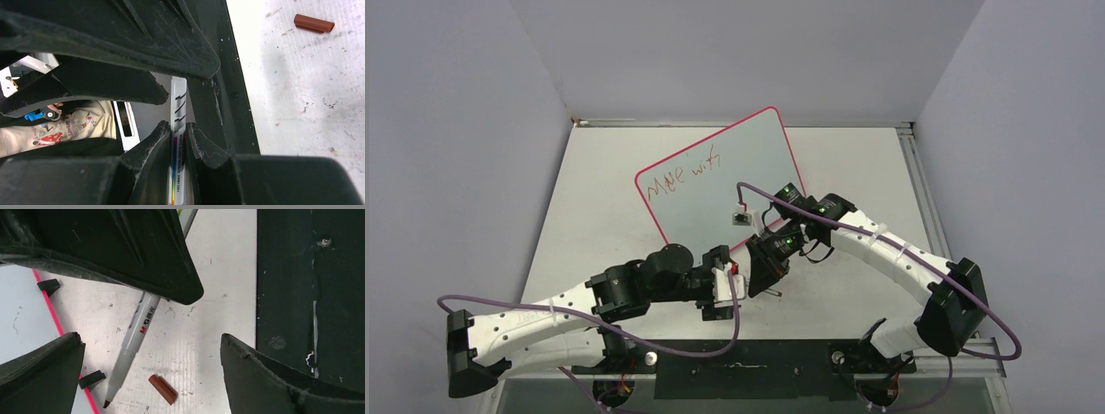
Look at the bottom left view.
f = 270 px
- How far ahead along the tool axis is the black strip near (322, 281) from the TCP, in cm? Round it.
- 14 centimeters forward.
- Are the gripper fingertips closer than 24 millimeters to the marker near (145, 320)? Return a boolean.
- true
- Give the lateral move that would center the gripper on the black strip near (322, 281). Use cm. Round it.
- Close to 19 centimeters right.
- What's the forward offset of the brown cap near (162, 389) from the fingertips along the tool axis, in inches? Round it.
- About 2 inches along the axis.
